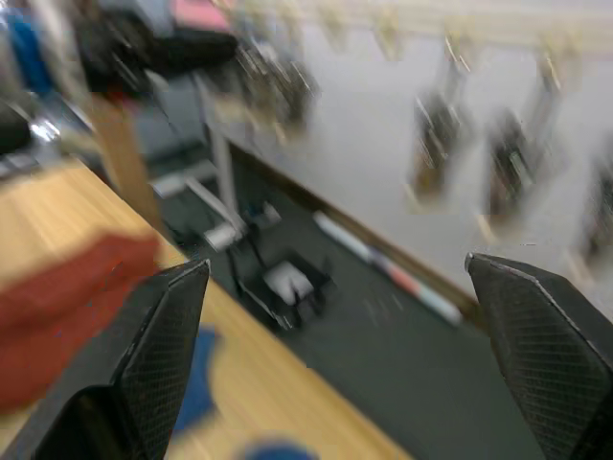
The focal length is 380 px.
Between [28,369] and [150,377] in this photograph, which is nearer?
[150,377]

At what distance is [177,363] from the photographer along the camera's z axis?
7.8 cm

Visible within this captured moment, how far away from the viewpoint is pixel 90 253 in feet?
1.503

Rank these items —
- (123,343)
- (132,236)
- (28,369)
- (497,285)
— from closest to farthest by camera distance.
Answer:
(123,343), (497,285), (28,369), (132,236)

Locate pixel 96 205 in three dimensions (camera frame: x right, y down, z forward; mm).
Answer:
(-309, -41, 555)

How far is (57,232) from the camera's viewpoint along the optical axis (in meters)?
0.508

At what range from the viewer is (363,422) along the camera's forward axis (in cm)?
31.6

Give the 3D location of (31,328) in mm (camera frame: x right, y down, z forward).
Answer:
(-271, 94, 370)

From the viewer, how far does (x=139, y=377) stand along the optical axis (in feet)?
0.209

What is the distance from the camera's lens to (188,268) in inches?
3.64

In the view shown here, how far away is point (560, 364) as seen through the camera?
67 mm

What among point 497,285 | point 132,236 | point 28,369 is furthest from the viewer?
point 132,236

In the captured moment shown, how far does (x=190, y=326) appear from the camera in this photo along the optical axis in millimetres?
87

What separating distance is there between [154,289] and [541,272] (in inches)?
3.22

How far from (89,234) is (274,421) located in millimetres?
360

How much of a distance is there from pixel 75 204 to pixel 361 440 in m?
0.511

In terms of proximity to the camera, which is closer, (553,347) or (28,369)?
(553,347)

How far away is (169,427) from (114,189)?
1.896 ft

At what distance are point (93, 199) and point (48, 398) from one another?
58.8 centimetres

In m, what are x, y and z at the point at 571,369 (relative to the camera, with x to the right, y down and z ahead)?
(0.047, 0.024, 0.065)

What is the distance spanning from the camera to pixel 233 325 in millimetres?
385

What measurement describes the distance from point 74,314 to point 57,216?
0.737ft

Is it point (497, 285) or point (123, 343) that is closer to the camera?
point (123, 343)
